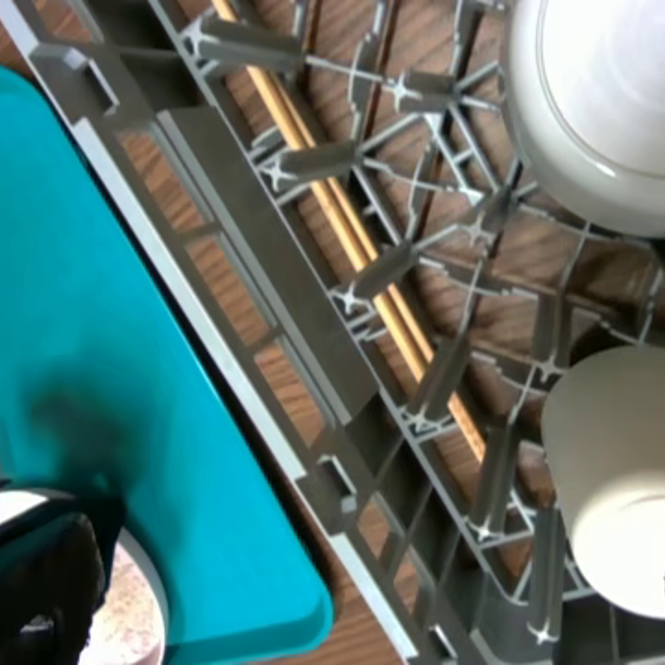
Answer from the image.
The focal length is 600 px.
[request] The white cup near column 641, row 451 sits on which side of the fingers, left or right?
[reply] Confirmed: right.
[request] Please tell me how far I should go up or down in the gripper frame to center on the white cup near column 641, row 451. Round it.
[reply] The gripper should go 0.04 meters down.
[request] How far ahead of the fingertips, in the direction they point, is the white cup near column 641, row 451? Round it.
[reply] Looks like 0.09 meters.
